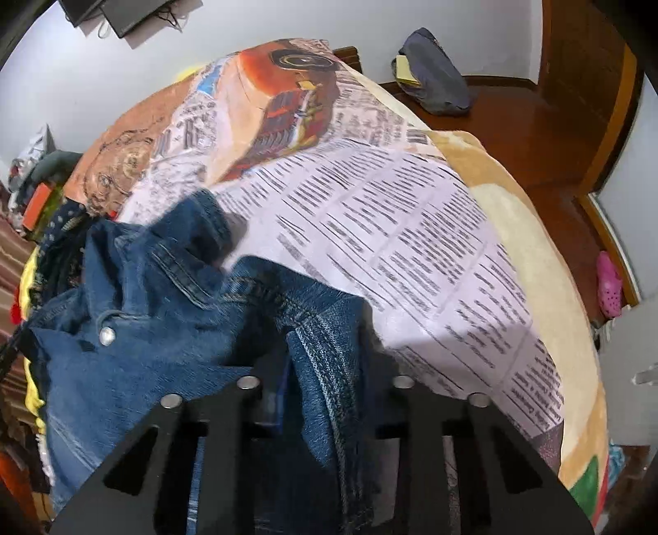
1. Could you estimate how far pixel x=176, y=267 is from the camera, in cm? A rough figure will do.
Roughly 12 centimeters.
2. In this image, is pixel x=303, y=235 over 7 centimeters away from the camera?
Yes
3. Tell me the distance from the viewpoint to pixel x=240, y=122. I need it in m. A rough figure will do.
I'd estimate 0.33 meters.
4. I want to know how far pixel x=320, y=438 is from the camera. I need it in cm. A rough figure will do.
Estimated at 8 centimeters.
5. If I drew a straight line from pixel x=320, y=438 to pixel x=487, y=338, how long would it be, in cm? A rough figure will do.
They're about 9 centimeters apart.
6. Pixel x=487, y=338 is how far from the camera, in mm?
Its depth is about 99 millimeters.
